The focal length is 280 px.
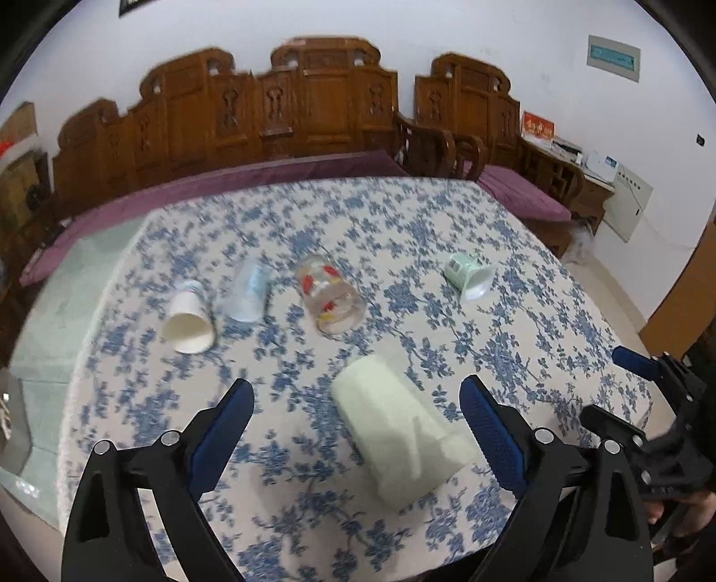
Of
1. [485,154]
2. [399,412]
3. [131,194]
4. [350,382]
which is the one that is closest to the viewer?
[399,412]

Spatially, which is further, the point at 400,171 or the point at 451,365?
the point at 400,171

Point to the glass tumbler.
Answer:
(330, 295)

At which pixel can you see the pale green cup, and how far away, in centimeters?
[398, 430], 19.6 centimeters

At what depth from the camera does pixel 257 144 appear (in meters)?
1.091

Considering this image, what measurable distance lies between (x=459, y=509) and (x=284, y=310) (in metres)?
0.330

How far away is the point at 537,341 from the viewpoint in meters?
0.353

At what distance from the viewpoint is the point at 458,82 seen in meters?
1.042

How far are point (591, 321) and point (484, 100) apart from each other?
1421 mm

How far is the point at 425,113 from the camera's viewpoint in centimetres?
115.6

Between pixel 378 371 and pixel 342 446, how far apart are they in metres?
0.093

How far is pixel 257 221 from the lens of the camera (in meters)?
0.536

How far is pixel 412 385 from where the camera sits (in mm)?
233

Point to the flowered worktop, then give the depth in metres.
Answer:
(514,286), 0.436 metres

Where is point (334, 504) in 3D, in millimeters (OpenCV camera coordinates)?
(-22, 191, 211)

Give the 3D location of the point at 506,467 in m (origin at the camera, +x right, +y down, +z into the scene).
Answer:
(0.047, 0.051, 0.066)

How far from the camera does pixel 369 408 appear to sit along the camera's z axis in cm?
21.6

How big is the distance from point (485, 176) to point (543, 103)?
931mm

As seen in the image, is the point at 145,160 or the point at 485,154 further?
the point at 145,160

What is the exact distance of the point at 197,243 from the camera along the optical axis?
0.480 m
